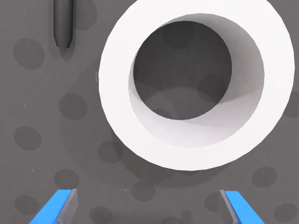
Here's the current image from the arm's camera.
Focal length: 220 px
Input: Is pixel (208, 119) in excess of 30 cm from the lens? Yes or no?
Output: no
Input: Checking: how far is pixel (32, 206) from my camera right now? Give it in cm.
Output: 20.5 cm
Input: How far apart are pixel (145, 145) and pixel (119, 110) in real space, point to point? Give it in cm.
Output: 2.7 cm
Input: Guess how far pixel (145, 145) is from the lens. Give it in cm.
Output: 13.2 cm
